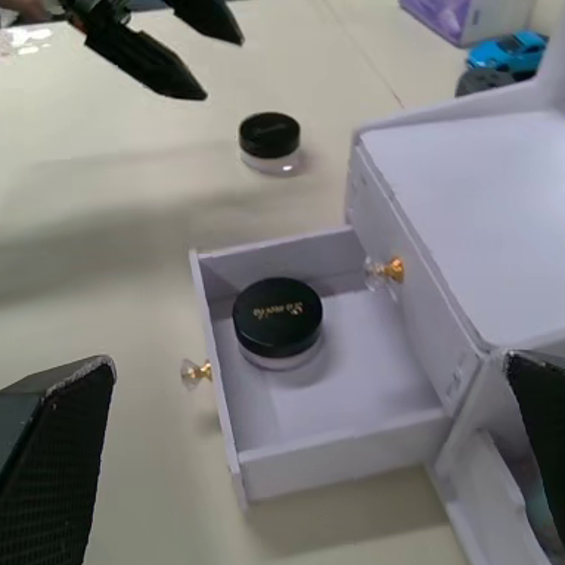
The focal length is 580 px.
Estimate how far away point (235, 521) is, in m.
0.304
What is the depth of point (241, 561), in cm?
29.1
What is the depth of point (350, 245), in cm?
36.5
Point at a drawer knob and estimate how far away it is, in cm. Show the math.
Position in the image: (379, 272)
Edge pixels: (366, 274), (403, 272)
Span in pixels = sqrt((403 - 366)^2 + (274 - 272)^2) = 37 px
Physical span: about 1.8 cm
Distance = focal length * physical span / span in pixels = 580 * 1.8 / 37 = 28.2 cm
